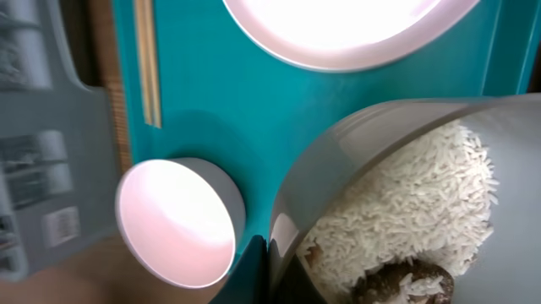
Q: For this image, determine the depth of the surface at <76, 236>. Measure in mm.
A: roughly 272 millimeters
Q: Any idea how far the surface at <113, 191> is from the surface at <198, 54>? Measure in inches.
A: roughly 7.3 inches
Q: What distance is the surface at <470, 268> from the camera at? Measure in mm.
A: roughly 119 millimeters
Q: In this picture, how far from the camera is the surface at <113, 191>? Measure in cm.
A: roughly 30.6 centimeters
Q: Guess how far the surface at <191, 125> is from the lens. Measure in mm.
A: roughly 259 millimeters
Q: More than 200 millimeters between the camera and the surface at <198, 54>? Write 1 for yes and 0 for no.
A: 1
